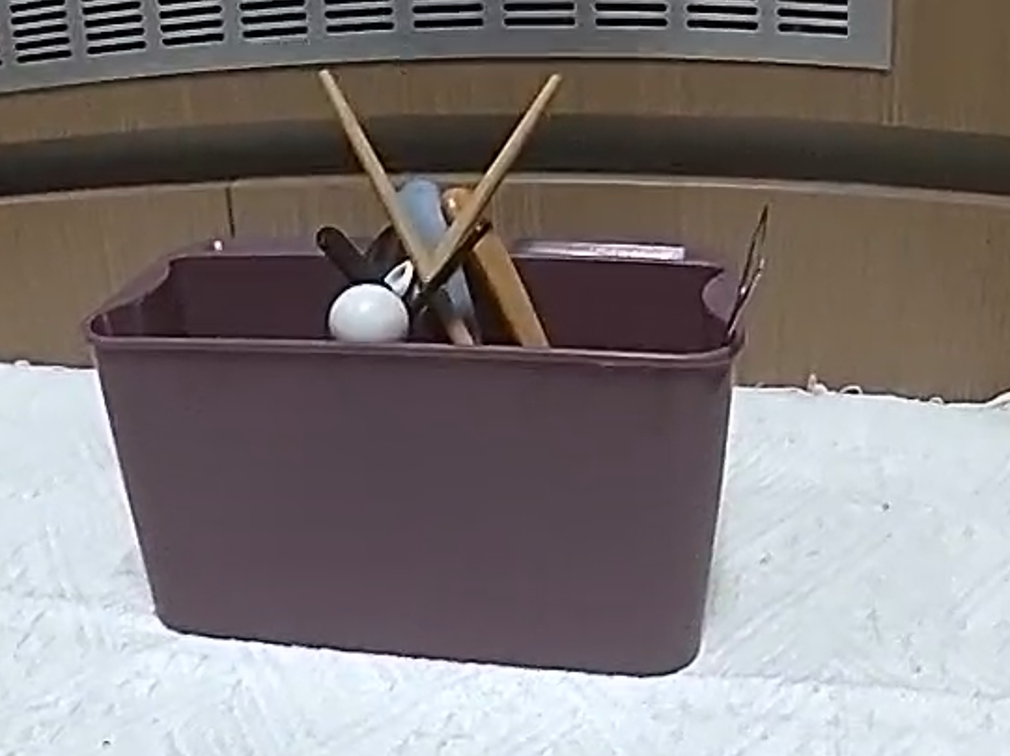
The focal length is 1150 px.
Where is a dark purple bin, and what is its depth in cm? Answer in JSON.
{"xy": [374, 497], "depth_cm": 33.0}
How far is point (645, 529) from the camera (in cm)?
31.5
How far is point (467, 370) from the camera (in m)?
0.30
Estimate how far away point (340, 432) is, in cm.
32.2
